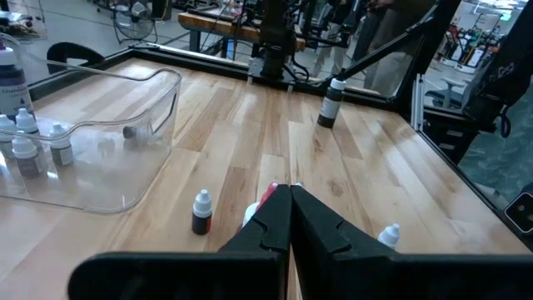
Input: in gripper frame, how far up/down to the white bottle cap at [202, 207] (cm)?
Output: 8.0cm down
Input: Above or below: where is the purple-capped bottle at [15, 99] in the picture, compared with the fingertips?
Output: above
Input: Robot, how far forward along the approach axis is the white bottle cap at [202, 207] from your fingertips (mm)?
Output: approximately 125mm
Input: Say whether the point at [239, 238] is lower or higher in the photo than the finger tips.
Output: lower
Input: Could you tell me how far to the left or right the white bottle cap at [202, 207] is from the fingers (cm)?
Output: 7.3cm to the left
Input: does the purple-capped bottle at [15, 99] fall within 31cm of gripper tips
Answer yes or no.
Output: no
